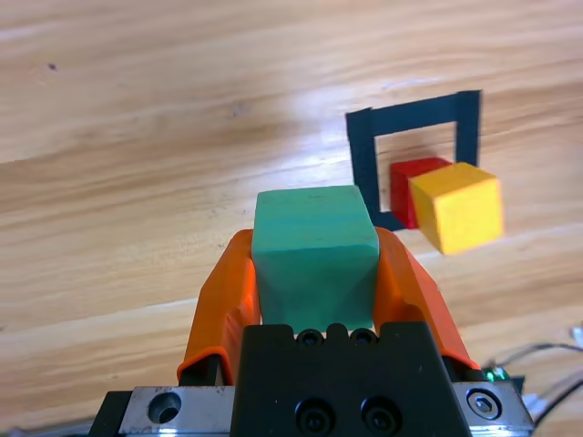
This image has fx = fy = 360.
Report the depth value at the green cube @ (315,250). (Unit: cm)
11.1 centimeters
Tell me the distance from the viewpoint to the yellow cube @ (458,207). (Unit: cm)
20.7 centimeters
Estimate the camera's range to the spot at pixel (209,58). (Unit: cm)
23.8 centimeters
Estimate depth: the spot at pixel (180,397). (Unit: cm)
7.3 centimeters
